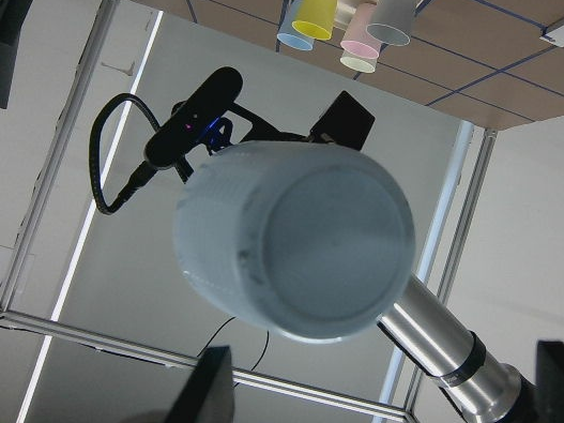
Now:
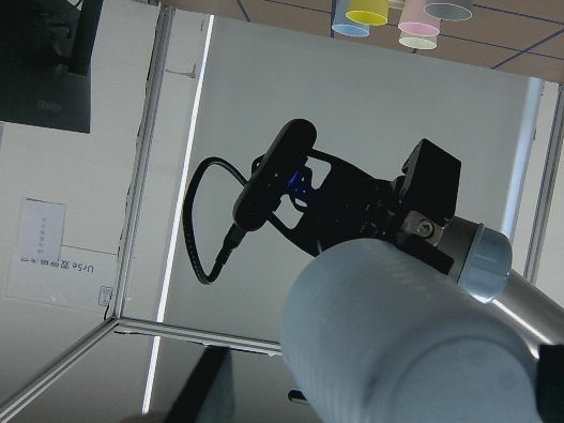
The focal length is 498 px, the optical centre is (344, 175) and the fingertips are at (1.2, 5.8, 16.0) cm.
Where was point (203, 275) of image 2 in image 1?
[104, 206]
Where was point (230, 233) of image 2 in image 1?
[138, 171]
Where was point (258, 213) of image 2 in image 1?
[170, 152]
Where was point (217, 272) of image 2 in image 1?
[119, 205]
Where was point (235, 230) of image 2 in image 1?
[145, 167]
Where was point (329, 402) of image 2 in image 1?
[208, 258]
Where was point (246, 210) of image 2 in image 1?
[158, 146]
